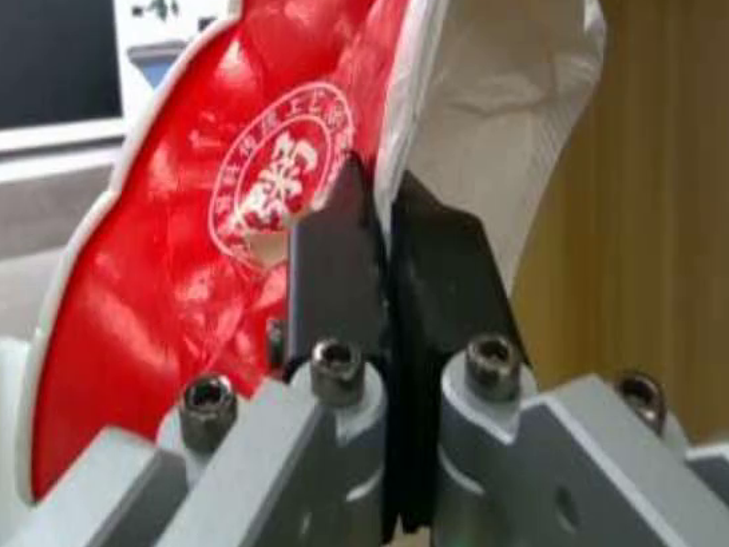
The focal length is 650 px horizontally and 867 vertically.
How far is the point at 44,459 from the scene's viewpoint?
0.492 feet

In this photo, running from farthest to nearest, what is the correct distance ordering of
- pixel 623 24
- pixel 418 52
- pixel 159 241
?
pixel 623 24, pixel 159 241, pixel 418 52

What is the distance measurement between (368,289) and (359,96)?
5.1 centimetres

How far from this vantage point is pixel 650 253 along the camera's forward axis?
0.530 meters

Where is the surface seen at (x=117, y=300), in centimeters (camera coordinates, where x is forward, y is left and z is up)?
(15.3, 6.0, -0.5)

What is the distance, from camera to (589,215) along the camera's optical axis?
0.468m

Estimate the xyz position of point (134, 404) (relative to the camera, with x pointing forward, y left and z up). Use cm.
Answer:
(14.8, 5.3, -2.2)

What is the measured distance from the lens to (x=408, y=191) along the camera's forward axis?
12.9 cm

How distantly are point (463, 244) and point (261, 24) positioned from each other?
7.8 centimetres

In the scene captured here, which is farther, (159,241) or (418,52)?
(159,241)

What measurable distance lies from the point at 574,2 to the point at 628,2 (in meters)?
0.353

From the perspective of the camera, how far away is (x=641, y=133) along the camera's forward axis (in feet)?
1.619

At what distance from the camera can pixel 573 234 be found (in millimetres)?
459

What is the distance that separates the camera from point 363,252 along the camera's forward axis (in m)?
0.113

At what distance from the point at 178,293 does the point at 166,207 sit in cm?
1.8

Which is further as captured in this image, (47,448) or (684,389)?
(684,389)

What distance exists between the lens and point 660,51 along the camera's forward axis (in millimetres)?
491

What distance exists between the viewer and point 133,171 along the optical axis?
0.161 metres

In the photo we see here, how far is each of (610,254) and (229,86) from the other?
396 millimetres

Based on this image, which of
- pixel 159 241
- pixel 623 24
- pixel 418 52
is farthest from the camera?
pixel 623 24

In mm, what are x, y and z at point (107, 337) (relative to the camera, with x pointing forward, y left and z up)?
(152, 61, -11)

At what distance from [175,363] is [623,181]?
1.372ft

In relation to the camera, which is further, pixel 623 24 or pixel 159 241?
pixel 623 24
